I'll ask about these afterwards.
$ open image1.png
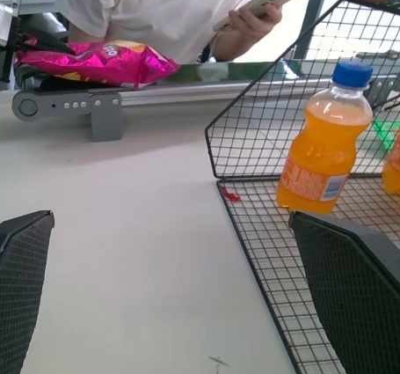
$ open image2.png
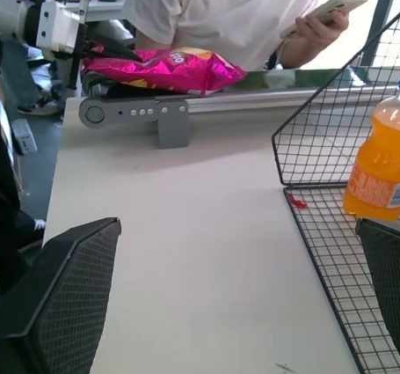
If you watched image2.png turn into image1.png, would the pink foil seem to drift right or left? Left.
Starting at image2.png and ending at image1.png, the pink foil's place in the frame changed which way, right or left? Left.
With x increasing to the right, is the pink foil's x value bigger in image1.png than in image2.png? No.
